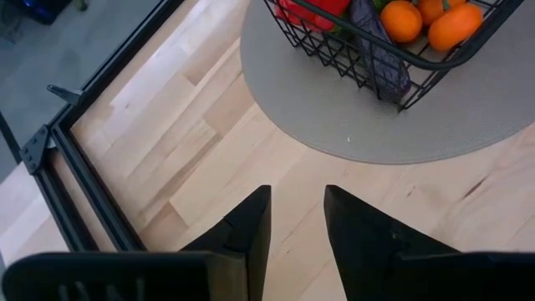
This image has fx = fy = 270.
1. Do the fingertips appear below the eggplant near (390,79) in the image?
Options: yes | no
yes
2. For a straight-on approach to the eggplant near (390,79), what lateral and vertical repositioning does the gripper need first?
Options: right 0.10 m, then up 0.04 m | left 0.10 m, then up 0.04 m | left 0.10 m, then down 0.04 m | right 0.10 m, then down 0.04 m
right 0.10 m, then up 0.04 m
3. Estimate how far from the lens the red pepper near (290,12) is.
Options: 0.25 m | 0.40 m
0.25 m
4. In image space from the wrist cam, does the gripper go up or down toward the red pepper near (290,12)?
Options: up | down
up
